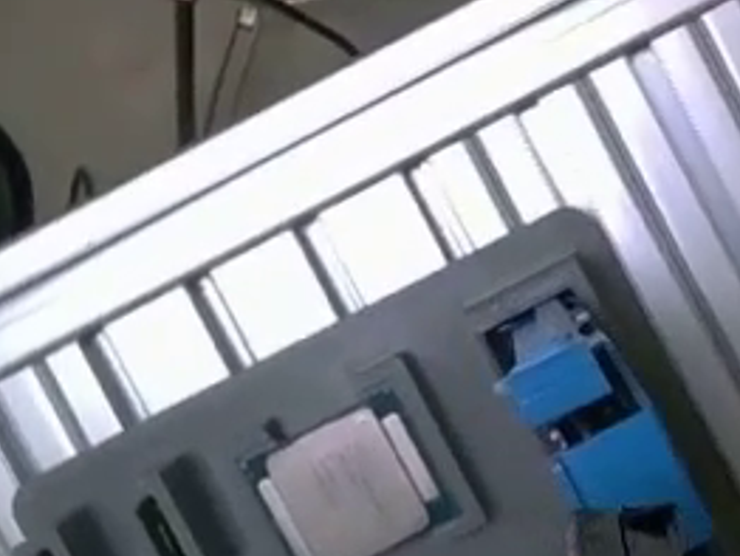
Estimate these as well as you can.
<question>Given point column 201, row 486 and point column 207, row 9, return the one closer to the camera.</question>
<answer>point column 201, row 486</answer>
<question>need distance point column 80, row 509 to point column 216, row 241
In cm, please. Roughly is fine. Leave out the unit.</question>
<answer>9</answer>
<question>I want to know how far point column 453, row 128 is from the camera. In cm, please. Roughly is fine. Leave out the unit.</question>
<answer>36</answer>
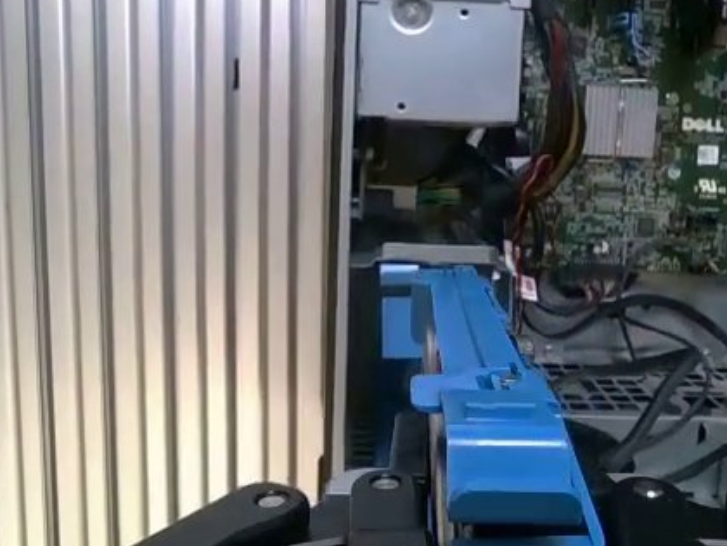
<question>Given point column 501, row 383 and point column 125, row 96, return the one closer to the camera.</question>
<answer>point column 501, row 383</answer>
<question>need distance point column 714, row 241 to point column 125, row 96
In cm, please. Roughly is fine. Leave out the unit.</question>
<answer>39</answer>
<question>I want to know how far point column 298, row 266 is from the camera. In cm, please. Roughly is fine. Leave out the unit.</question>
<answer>46</answer>
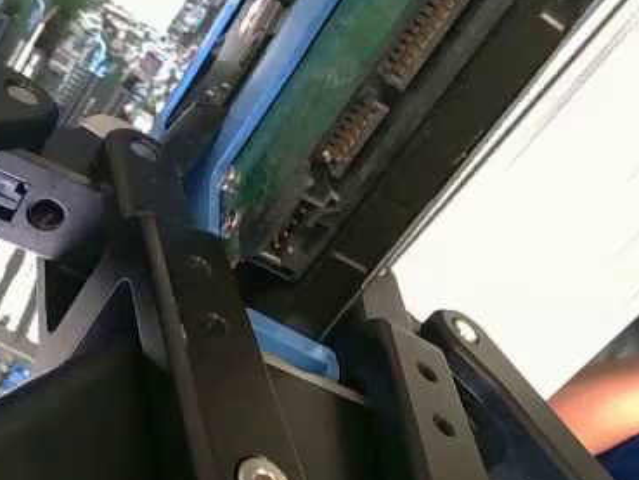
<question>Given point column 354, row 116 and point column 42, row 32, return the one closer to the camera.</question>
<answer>point column 354, row 116</answer>
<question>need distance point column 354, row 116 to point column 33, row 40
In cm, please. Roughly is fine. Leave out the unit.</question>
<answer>35</answer>
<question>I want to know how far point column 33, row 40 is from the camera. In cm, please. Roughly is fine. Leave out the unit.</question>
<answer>40</answer>
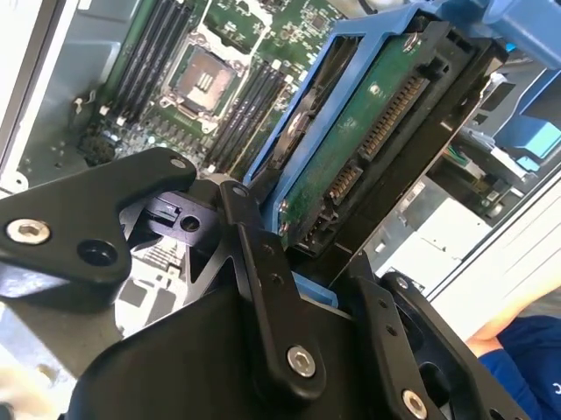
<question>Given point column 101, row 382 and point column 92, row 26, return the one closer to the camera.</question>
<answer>point column 101, row 382</answer>
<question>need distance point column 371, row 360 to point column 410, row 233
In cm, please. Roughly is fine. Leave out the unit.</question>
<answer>28</answer>
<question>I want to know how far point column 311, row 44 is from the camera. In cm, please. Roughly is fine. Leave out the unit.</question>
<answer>39</answer>
